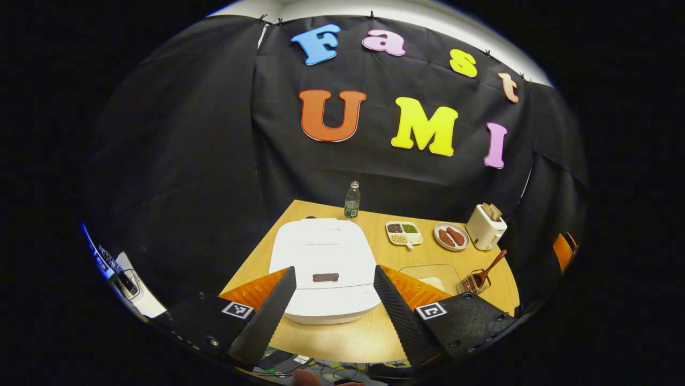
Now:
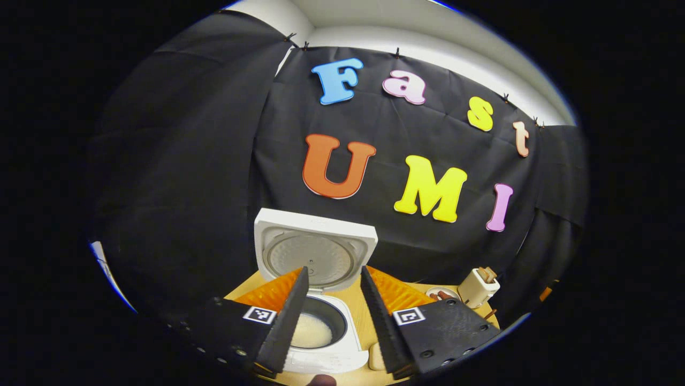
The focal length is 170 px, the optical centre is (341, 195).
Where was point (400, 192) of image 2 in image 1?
[395, 129]
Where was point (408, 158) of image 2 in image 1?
[397, 100]
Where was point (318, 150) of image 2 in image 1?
[312, 103]
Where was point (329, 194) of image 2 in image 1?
[329, 139]
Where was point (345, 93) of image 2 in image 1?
[328, 53]
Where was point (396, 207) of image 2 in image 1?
[393, 142]
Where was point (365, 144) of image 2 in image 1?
[355, 92]
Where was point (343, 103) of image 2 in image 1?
[327, 61]
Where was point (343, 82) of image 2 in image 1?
[324, 45]
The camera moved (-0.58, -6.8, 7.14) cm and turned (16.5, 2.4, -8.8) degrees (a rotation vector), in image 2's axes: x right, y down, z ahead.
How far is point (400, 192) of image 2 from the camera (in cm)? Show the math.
In image 1: (395, 129)
Lens distortion: too large to triangulate
Depth by eye: about 72.7 cm
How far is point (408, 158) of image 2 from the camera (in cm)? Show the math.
In image 1: (397, 100)
Lens distortion: too large to triangulate
Depth by eye: about 70.2 cm
